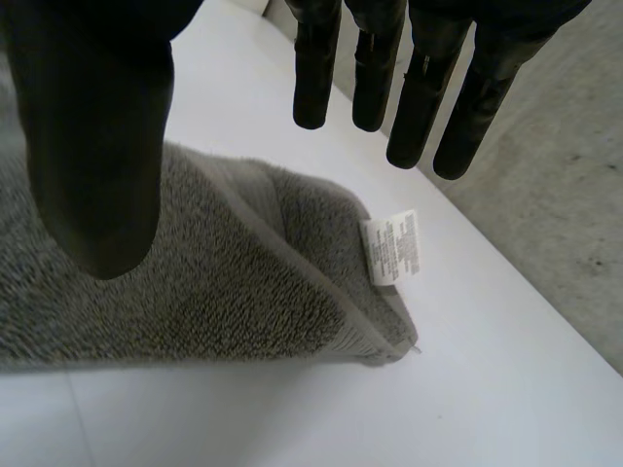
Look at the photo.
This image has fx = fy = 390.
**Question:** What is the Euclidean distance between pixel (573, 235) and pixel (607, 263)? (in mm)
**Answer:** 48

**Question:** distance camera pixel (573, 235)
(in mm)
**Answer:** 488

**Question:** What's the length of the vector from pixel (362, 176) to pixel (547, 51)? (in mm)
**Answer:** 291

**Question:** how far away is pixel (362, 176) from the camera in this shot
(in mm)
**Answer:** 498

**Question:** Can you estimate how far pixel (434, 202) is from pixel (559, 285)? (in mm)
**Answer:** 194

**Question:** Could you estimate how far pixel (547, 51) is from the camera? (in mm)
**Answer:** 494

**Question:** Tell me how far into the scene pixel (559, 285) sits, measured from the camera. (in mm)
**Answer:** 502

**Question:** Need depth of pixel (594, 88) from the camera. (in mm)
**Answer:** 464

